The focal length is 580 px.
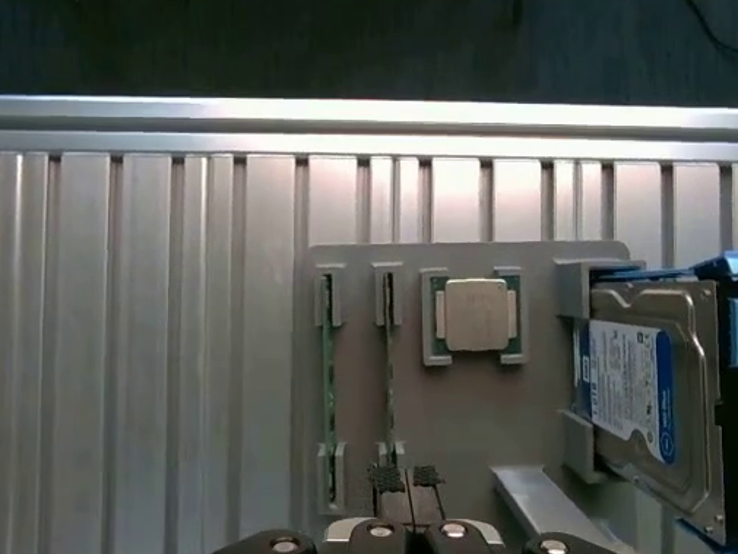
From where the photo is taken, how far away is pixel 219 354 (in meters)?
0.367

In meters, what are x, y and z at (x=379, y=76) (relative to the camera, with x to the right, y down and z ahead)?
(0.022, -0.433, 1.235)

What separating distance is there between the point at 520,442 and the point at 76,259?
1.000 feet

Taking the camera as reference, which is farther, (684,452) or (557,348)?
(557,348)

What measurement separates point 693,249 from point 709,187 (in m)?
0.043

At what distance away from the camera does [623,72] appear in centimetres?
124.7

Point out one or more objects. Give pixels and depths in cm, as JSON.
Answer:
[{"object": "processor", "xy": [475, 317], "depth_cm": 34.8}]

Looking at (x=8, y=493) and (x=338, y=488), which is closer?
(x=338, y=488)

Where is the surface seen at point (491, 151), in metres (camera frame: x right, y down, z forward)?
(0.080, -0.082, 0.373)

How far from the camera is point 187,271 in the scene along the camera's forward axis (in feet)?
1.211

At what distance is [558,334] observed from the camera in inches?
14.28

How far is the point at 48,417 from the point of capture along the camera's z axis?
365 millimetres

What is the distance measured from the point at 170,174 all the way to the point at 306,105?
98 millimetres

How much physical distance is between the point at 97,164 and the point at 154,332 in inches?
4.51

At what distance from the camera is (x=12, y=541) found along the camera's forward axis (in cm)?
36.3

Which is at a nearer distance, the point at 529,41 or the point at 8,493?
the point at 8,493

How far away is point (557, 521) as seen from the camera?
280 mm

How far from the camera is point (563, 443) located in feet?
1.177
